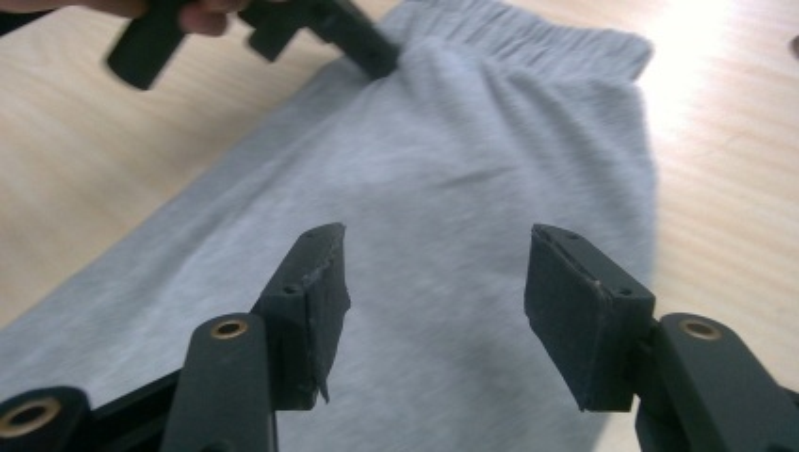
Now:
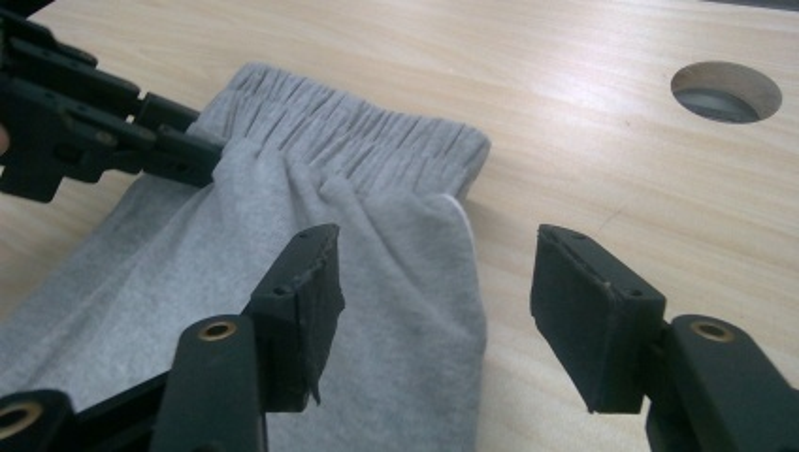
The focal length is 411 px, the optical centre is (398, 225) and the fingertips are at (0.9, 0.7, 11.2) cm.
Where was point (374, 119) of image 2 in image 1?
[546, 29]
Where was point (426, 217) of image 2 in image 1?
[609, 90]
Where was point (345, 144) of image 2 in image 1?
[521, 46]
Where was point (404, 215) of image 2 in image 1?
[587, 90]
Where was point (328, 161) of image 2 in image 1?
[509, 56]
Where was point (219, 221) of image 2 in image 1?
[411, 94]
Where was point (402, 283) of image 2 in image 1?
[586, 139]
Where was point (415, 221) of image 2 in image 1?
[597, 94]
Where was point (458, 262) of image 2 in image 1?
[637, 126]
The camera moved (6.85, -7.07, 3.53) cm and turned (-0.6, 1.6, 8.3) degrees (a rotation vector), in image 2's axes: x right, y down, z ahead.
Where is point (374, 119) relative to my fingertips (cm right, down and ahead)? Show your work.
In image 1: (546, 29)
Lens distortion: small
With the camera's turn undone = (546, 29) rotated by (0.6, -1.6, -8.3) degrees = (504, 7)
Parallax in x = 504 - 374 = 130 px
Pixels from centre = 504 - 398 = 106 px
Depth = (focal length · move right - pixels from centre · move ahead) / parallax = (411 · 6.85 - 106 · 3.53) / 130 = (2815.35 - 374.18) / 130 = 2441.17 / 130 = 18.8 cm
Right of the camera = (x - centre x) · depth / focal length = (374 - 398) · 18.8 / 411 = -1.1 cm
Down from the camera = (y - centre y) · depth / focal length = (119 - 225) · 18.8 / 411 = -4.8 cm
From the fingertips = (right, down, depth) - fingertips = (-1.1, -4.8, 18.8) - (0.9, 0.7, 11.2) = (-2.0, -5.5, 7.6) cm
Would closing now pinch that exact spot? no
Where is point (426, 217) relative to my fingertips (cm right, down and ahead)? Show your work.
In image 1: (609, 90)
Lens distortion: small
With the camera's turn undone = (609, 90) rotated by (0.6, -1.6, -8.3) degrees = (574, 59)
Parallax in y = 59 - 217 = -158 px
Pixels from centre = 59 - 225 = -166 px
Depth = (focal length · move down - pixels from centre · move ahead) / parallax = (411 · (-7.07) - (-166) · 3.53) / (-158) = (-2905.77 - (-585.98)) / (-158) = -2319.79 / (-158) = 14.7 cm
Right of the camera = (x - centre x) · depth / focal length = (426 - 398) · 14.7 / 411 = 1.0 cm
Down from the camera = (y - centre y) · depth / focal length = (217 - 225) · 14.7 / 411 = -0.3 cm
From the fingertips = (right, down, depth) - fingertips = (1.0, -0.3, 14.7) - (0.9, 0.7, 11.2) = (0.1, -1.0, 3.5) cm
Would closing now pinch that exact spot? no
